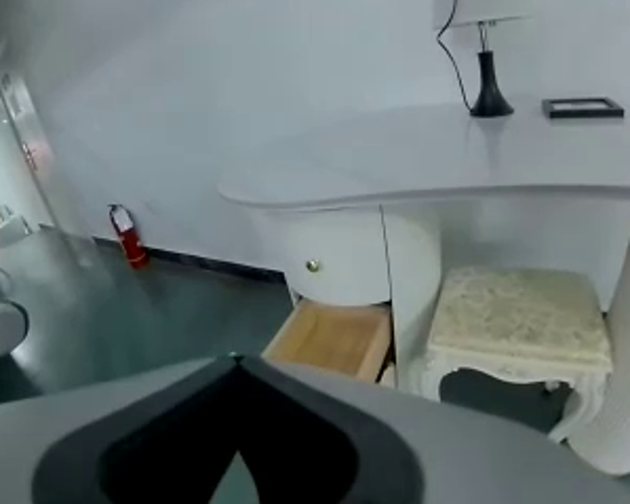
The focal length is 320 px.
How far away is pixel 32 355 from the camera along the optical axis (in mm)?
1377

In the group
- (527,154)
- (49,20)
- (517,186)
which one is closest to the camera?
(517,186)

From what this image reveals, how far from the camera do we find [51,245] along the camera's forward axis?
9.066 ft

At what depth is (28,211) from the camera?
11.084 feet

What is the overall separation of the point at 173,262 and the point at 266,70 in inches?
56.46

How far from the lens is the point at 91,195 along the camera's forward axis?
6.857 ft

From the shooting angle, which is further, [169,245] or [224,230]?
[169,245]

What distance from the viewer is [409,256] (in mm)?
637

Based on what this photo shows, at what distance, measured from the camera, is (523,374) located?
590 mm

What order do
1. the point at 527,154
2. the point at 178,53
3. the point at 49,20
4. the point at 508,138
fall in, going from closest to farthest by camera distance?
the point at 527,154
the point at 508,138
the point at 178,53
the point at 49,20

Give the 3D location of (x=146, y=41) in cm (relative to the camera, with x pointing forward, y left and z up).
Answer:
(108.2, 71.8, 92.7)

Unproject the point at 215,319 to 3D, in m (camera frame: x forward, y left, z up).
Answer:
(1.443, 0.454, -0.325)

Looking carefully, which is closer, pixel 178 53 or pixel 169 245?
pixel 178 53

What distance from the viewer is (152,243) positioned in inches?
77.60

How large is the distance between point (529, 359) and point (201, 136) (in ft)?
4.393

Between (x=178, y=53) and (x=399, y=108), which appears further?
(x=178, y=53)

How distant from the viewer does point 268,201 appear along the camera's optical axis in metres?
0.509

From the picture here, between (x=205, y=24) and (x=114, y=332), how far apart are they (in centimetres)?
154.6

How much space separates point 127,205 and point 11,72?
1958 millimetres

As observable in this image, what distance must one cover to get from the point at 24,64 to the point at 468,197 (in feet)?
10.320

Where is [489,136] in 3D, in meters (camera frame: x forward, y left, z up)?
(0.548, -0.330, 0.202)

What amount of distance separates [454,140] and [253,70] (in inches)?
30.01

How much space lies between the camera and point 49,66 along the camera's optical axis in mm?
1493
